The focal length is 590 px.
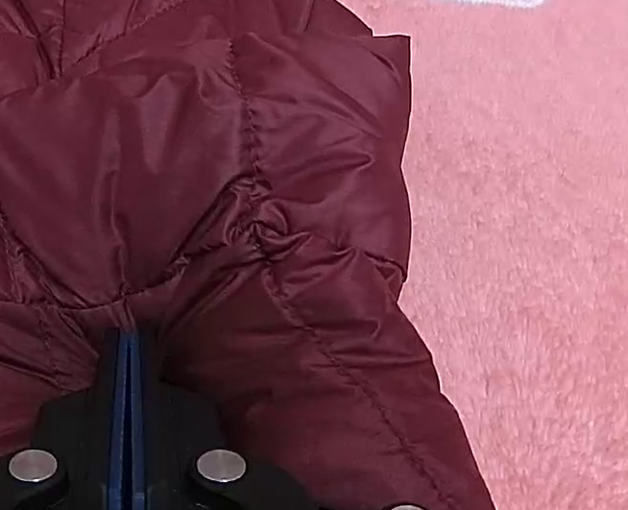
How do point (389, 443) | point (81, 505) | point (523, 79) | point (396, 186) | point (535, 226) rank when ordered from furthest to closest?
point (523, 79)
point (535, 226)
point (396, 186)
point (389, 443)
point (81, 505)

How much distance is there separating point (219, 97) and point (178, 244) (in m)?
0.03

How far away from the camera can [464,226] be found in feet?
0.49

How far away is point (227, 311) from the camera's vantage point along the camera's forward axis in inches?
4.45

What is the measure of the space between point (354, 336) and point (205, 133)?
5.0cm

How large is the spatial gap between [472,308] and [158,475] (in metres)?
0.08

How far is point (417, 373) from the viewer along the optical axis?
11.1 cm

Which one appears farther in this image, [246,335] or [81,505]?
[246,335]

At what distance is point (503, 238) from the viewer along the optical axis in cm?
14.9

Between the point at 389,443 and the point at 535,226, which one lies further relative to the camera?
the point at 535,226

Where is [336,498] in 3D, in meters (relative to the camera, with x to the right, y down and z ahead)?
(0.006, 0.039, 0.092)

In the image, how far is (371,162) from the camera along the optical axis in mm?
128

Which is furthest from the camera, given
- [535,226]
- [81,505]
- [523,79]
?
[523,79]

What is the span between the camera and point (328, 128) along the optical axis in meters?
0.13

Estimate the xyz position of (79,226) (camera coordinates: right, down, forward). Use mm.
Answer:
(-47, -6, 112)

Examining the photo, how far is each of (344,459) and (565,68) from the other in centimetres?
16.1

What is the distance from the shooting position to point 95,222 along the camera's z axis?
0.371 feet

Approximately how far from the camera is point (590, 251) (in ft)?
0.49

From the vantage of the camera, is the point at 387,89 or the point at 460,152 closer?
the point at 387,89

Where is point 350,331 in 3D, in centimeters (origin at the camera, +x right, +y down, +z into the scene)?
(0.7, 1.4, 11.2)

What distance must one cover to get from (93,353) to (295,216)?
49 mm

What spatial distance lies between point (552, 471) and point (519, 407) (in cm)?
1.7

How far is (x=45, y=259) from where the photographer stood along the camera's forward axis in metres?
0.11
